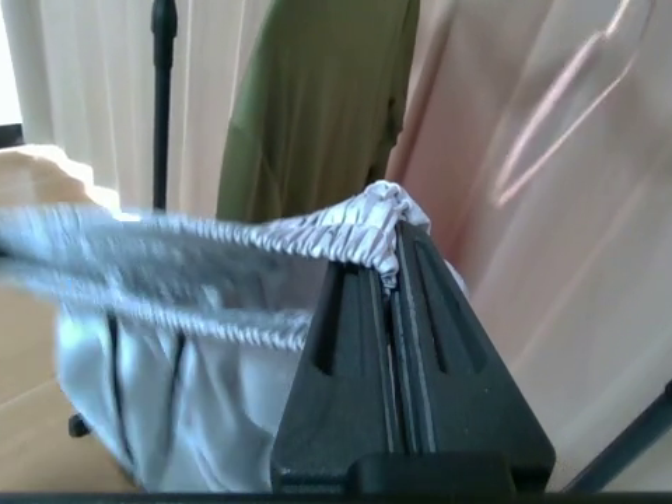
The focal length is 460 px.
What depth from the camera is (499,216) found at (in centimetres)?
63.8

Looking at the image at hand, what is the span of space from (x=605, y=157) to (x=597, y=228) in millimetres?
92

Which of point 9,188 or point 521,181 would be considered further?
point 9,188

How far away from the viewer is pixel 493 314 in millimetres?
706

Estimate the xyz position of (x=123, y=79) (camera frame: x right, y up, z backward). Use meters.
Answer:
(-0.457, 0.374, -0.994)

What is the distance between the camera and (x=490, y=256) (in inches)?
26.39

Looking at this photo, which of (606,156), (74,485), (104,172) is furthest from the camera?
(104,172)

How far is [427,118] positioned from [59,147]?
117.1 cm

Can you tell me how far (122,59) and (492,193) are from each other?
0.814 m

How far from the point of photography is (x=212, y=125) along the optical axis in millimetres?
956

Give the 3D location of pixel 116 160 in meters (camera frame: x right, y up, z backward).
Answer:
(-0.541, 0.227, -1.141)

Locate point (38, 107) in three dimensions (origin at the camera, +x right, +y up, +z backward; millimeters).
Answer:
(-841, 411, -1305)

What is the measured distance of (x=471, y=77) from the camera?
0.579 m

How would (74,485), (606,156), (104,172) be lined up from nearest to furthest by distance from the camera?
(606,156) → (74,485) → (104,172)

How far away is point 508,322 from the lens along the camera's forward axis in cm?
69.8

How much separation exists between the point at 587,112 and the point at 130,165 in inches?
39.91

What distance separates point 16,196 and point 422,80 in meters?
1.432

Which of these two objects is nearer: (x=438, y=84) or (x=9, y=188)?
(x=438, y=84)

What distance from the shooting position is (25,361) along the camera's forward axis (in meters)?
1.047

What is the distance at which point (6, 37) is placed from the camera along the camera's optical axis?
123.3 centimetres

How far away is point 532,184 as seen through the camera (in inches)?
23.30

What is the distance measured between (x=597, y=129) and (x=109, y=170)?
3.837 ft

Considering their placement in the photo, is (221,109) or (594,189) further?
(221,109)
